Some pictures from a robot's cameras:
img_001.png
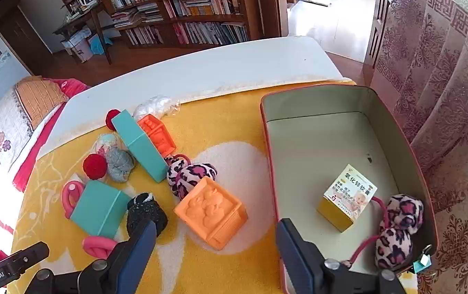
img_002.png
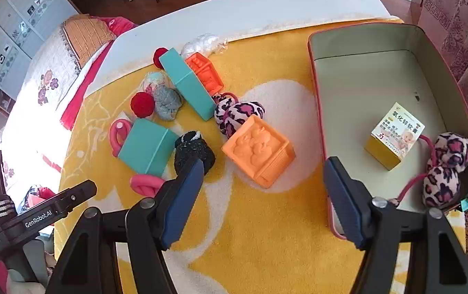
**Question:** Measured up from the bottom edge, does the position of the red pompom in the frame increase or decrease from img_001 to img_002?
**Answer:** Increase.

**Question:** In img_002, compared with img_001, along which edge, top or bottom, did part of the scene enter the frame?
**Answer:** Bottom.

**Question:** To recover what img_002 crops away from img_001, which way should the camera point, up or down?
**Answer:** Up.

